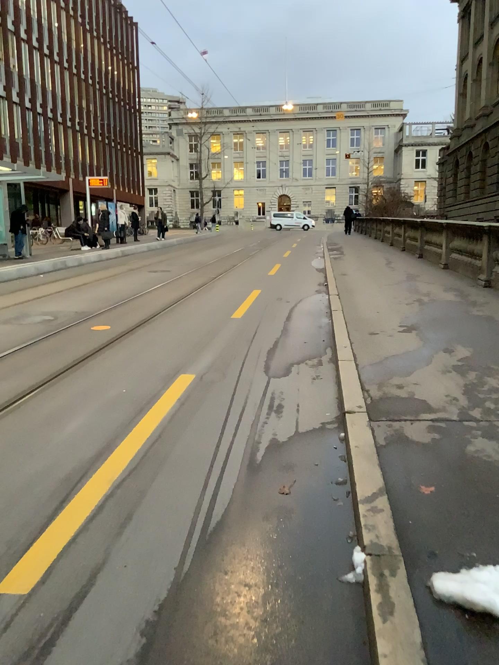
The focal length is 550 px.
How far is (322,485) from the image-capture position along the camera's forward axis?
9.90 ft

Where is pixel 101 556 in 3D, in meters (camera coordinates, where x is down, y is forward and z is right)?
(1.02, 2.44, -0.65)

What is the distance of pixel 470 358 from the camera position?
194 inches

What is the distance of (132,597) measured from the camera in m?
2.17

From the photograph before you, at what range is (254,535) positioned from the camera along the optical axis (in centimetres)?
258

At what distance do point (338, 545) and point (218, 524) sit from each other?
0.58 metres

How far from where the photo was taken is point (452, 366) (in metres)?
4.76

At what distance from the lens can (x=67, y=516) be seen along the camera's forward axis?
275cm

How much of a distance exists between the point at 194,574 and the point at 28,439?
1.97 metres

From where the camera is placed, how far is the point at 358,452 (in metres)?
3.31

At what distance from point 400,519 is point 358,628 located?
654 mm

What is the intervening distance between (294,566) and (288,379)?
2.63m

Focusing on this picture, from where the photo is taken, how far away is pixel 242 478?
3143 mm

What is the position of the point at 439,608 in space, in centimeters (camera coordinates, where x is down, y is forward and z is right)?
(100, 196, 67)

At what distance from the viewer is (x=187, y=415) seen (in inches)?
162

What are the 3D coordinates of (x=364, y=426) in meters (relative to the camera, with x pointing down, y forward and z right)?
(0.67, 3.66, 0.76)

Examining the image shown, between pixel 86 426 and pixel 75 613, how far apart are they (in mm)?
1989

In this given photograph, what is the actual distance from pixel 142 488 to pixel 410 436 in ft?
5.38
